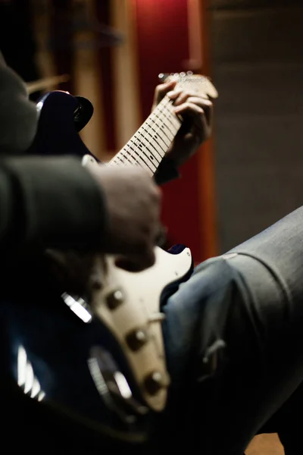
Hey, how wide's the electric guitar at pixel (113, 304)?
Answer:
26.3 cm
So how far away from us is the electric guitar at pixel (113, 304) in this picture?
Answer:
140.3 cm
